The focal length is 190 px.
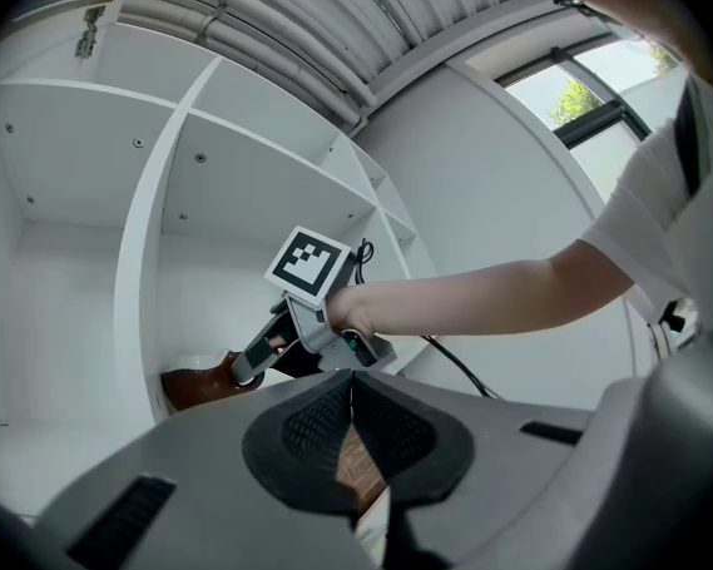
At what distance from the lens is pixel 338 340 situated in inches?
7.13

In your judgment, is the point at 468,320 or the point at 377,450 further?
the point at 468,320

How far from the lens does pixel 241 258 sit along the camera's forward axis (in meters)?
0.37

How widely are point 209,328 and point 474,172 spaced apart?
120.7 cm

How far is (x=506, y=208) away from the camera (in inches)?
28.53

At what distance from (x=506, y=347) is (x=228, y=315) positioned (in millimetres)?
812

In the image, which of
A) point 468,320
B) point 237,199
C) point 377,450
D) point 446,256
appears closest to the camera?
point 377,450

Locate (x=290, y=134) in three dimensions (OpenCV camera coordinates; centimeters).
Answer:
(-19.7, -45.0, 45.3)

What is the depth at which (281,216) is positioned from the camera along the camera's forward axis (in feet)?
1.16

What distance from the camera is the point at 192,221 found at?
265mm

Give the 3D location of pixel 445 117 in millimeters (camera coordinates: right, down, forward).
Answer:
(548, -1007, 846)

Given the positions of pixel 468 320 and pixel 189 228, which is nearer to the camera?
pixel 468 320

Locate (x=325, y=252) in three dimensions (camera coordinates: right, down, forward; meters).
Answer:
(-0.030, -0.031, 0.176)

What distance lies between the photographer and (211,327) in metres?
0.29

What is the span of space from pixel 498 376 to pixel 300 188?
0.83 m

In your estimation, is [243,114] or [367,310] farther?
[243,114]

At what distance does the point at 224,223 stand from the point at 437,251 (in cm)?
91.5

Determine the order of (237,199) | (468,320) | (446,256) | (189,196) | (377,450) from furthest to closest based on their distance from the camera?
(446,256), (237,199), (189,196), (468,320), (377,450)

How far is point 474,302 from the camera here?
0.16 meters

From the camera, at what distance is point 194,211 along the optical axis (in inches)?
9.77

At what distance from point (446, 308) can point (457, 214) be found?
896mm

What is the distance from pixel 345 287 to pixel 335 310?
0.088ft

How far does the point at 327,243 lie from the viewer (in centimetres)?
17.8
